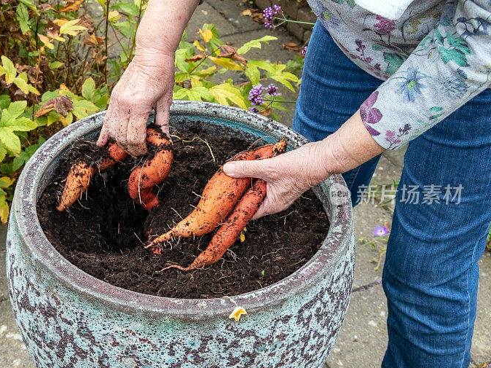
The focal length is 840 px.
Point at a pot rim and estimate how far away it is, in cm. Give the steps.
Location: (154, 302)
Opposite edges: (12, 211), (350, 240)
Size in pixels = sqrt((350 - 12)^2 + (240 - 211)^2) = 339 px
Real size ≈ 45.0 cm
Distance = focal length * real size / size in pixels = 840 * 45.0 / 339 = 111.5 cm
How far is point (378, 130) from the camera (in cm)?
107.7
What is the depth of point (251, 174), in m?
1.182
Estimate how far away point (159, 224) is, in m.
1.245
